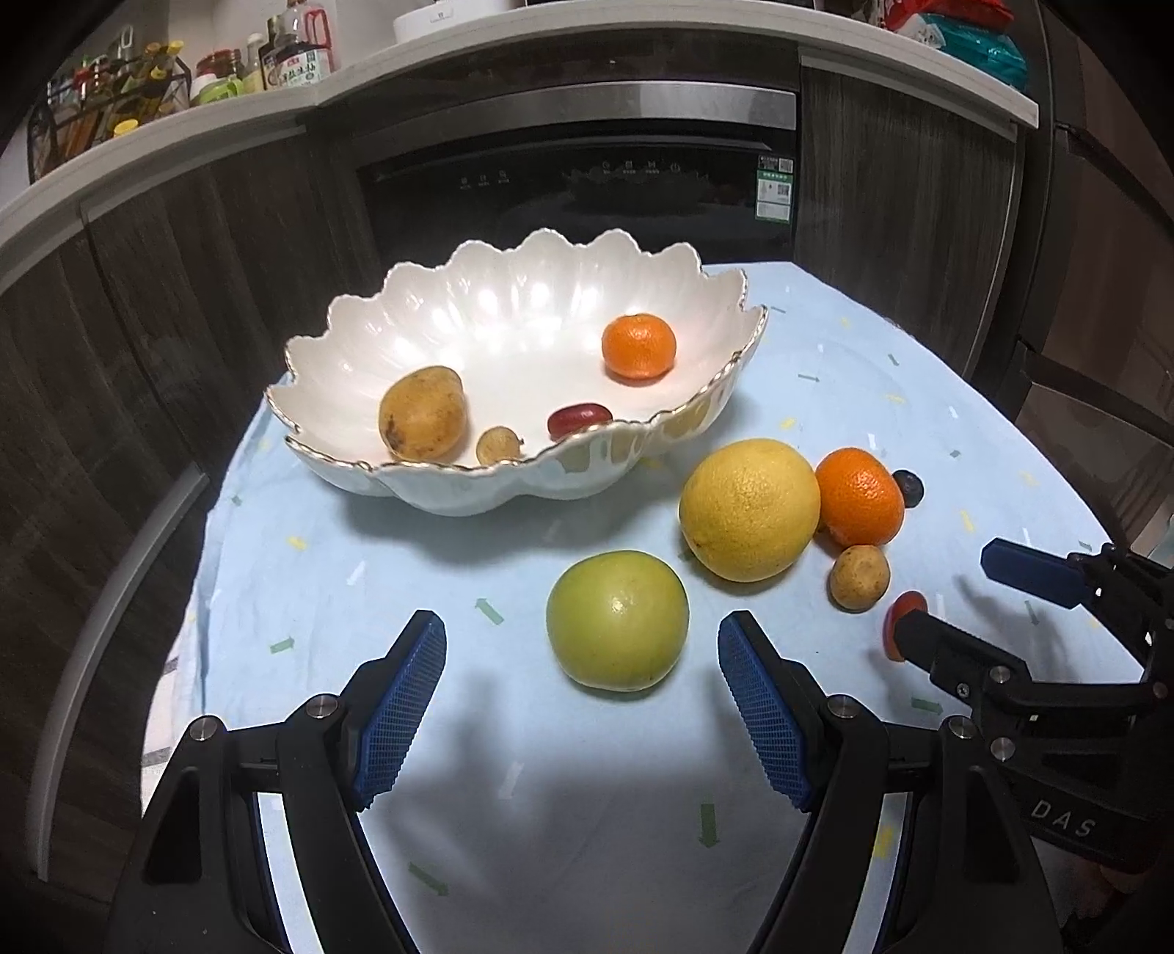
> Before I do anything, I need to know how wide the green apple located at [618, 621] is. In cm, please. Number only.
4.5
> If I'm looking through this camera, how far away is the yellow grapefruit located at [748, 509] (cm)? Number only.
14.7
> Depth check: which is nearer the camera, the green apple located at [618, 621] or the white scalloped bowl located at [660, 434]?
green apple
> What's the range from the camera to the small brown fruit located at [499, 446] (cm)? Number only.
20.6
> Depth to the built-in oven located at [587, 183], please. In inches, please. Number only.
17.7
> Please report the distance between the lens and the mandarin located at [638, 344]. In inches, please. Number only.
9.7
